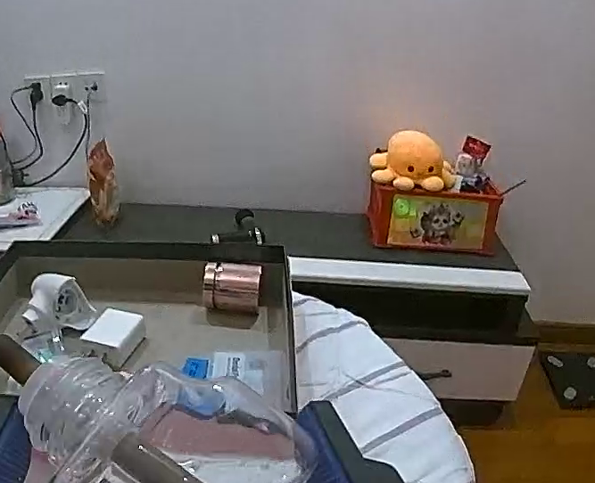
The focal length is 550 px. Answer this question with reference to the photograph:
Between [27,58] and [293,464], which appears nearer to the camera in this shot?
[293,464]

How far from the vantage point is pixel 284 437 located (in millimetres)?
103

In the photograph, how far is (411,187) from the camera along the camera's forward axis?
1.292 metres

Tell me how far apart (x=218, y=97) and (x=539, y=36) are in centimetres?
91.6

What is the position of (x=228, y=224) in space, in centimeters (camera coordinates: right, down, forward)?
(-17.9, -4.5, 143.7)

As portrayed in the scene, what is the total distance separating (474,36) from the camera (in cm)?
135.5

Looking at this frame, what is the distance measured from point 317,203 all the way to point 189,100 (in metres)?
0.452

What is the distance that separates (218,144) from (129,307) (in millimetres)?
1029

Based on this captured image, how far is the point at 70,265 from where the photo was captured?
0.519 m

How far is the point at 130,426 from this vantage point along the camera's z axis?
9.6 centimetres

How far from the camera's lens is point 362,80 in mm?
1412

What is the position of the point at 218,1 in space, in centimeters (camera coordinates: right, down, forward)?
(-17.5, -62.1, 131.9)

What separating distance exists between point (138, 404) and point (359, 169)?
1.448 meters

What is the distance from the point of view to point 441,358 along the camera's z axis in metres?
1.290

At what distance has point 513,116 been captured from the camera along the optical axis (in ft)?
4.729

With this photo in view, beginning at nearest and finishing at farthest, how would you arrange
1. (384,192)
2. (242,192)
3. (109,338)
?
(109,338) → (384,192) → (242,192)

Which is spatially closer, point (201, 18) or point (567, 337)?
point (201, 18)

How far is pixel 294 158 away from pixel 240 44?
1.117 ft

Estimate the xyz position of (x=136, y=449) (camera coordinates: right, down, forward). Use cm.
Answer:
(-2.9, 3.9, 9.3)

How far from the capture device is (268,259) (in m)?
0.532

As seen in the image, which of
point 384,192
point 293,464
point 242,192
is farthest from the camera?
point 242,192

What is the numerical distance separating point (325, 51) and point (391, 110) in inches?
9.24
